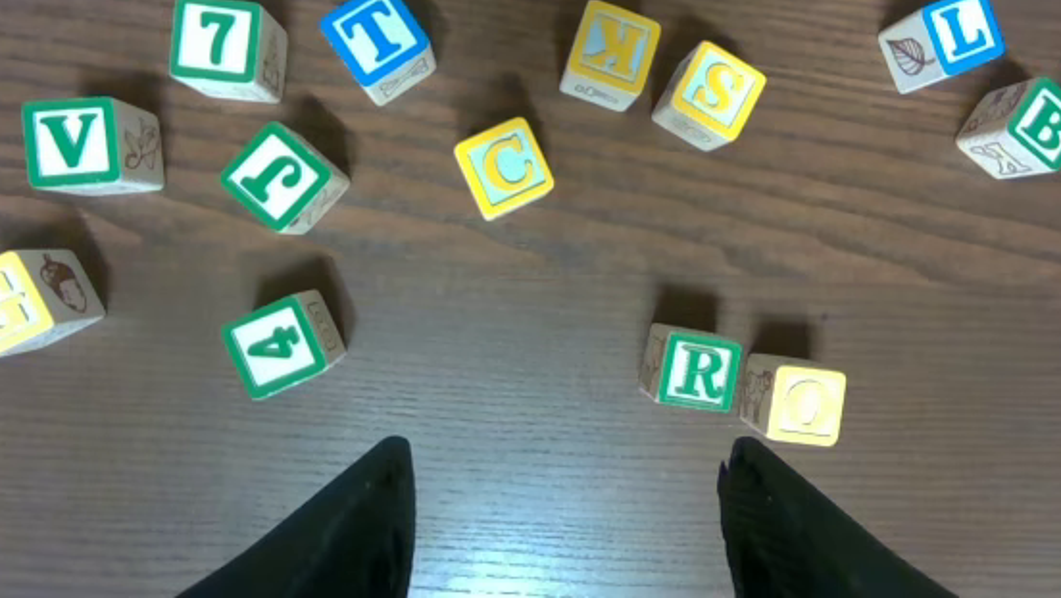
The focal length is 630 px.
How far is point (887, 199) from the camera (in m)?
0.283
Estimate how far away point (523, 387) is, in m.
0.264
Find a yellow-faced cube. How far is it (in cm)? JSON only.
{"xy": [506, 172], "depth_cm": 23.4}
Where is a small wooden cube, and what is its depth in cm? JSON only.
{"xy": [91, 135], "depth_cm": 21.7}
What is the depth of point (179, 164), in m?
0.249
